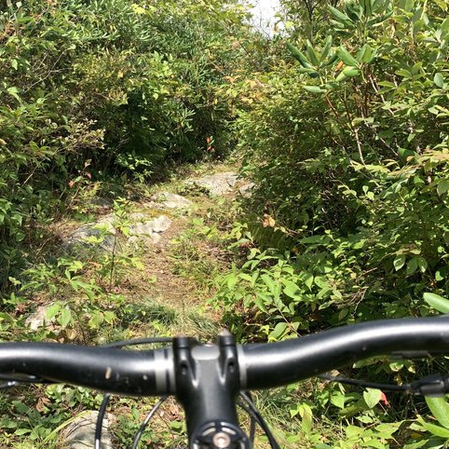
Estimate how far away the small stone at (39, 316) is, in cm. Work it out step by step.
Endpoints: (28, 329), (55, 304)
True size ≈ 26.3 cm
Size in pixels = √((55 − 28)² + (329 − 304)²) = 37 px
Focal length ≈ 470 px
Depth = focal length × true size ÷ size in pixels = 470 × 26.3 ÷ 37 = 334.1 cm
